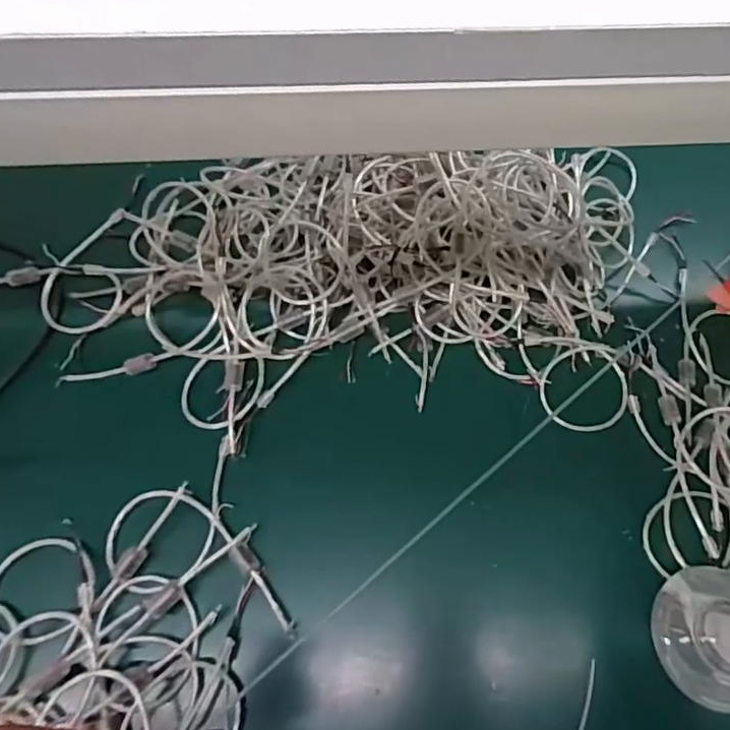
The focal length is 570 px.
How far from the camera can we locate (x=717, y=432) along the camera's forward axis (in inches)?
19.27

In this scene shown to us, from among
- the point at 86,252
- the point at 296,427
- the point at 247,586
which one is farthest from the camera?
the point at 86,252

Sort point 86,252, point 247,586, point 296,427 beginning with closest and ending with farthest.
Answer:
point 247,586 < point 296,427 < point 86,252

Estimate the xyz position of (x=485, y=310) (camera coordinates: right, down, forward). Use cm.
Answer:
(12.2, -5.7, 55.2)

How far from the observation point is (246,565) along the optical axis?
51.4cm

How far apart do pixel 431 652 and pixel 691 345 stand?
0.427 meters

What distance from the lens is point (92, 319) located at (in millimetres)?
630

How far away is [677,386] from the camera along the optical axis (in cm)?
51.8

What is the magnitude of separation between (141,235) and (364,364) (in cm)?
26.9

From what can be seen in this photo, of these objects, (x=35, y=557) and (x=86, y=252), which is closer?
(x=35, y=557)

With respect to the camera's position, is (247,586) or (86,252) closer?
(247,586)

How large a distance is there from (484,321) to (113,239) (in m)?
0.414

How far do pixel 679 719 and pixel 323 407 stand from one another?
435 mm

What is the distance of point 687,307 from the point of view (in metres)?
0.540

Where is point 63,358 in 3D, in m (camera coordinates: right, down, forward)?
(-0.283, -0.015, 0.618)

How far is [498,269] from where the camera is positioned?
1.748 ft

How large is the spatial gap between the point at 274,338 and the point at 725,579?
44.5 cm

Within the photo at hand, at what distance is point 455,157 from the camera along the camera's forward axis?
0.518 meters

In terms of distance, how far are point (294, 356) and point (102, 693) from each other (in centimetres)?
28.2

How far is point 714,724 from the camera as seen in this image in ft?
1.651

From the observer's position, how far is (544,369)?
54.2cm

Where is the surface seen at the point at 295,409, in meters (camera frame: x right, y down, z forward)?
(-0.059, 0.036, 0.569)

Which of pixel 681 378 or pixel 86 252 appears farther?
pixel 86 252
